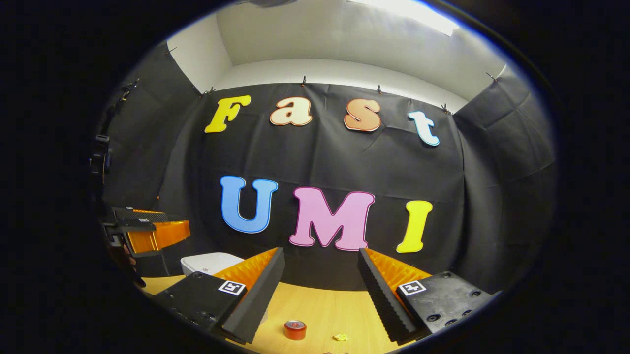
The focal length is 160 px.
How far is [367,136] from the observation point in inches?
19.96

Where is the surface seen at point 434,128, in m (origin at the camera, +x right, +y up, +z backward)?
(0.507, 0.257, -0.500)

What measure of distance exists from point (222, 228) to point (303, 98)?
26.02 inches

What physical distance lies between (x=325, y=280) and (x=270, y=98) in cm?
83.9

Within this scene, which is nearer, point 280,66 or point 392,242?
point 392,242

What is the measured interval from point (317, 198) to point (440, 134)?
598 mm

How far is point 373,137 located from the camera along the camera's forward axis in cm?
50.5

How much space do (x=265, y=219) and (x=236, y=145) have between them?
333mm

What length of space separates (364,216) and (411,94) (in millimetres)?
714

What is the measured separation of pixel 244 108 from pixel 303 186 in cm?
47.1

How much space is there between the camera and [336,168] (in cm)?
49.6

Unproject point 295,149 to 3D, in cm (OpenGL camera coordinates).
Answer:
(-7.1, 12.2, -52.0)

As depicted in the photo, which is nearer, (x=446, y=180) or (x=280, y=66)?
(x=446, y=180)

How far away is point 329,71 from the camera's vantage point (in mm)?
633

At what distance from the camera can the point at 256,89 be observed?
58.5 centimetres

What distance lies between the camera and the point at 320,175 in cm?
49.8

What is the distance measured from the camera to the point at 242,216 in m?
0.503

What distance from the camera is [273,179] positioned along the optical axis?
0.512 m

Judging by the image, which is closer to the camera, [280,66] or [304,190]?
[304,190]

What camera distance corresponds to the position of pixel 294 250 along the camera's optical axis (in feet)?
1.566

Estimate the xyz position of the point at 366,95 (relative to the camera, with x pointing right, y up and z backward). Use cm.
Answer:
(21.1, 40.7, -54.6)
